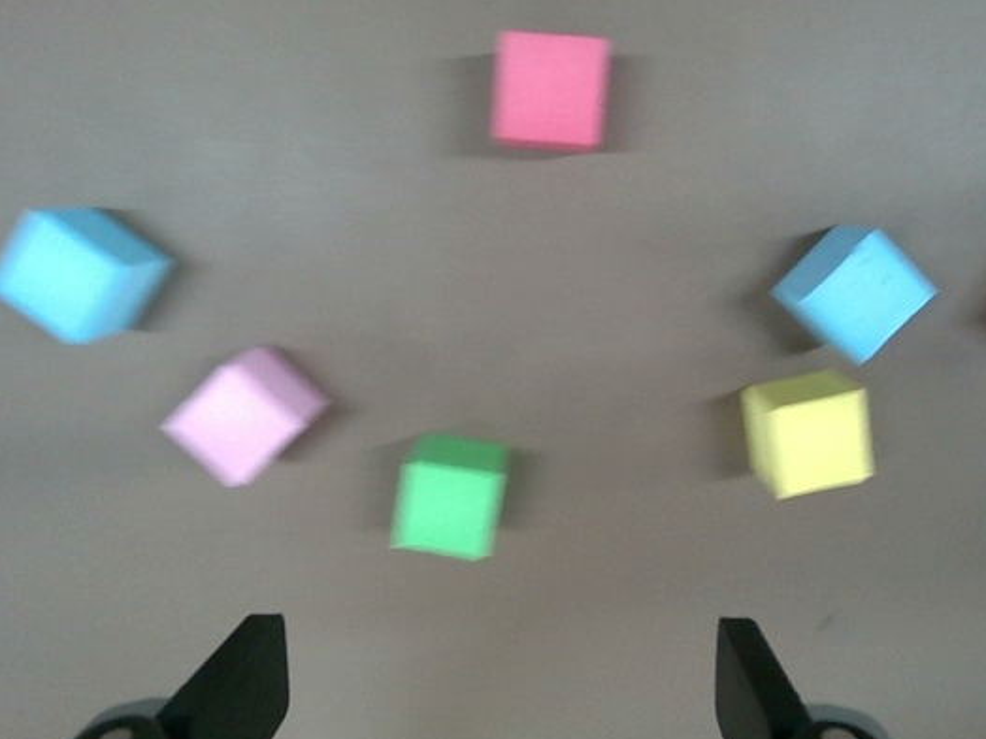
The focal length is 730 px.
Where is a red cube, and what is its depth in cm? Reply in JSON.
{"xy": [551, 78], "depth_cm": 41.8}
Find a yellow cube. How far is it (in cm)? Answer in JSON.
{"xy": [807, 421], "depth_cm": 47.4}
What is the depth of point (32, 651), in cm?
57.1
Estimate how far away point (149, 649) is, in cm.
57.3
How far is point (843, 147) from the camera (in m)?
0.490
